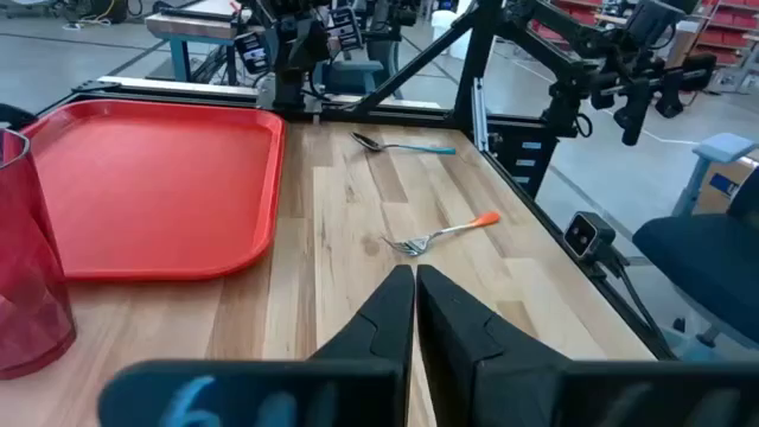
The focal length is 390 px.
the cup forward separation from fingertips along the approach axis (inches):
5.1
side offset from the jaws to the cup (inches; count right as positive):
-10.0
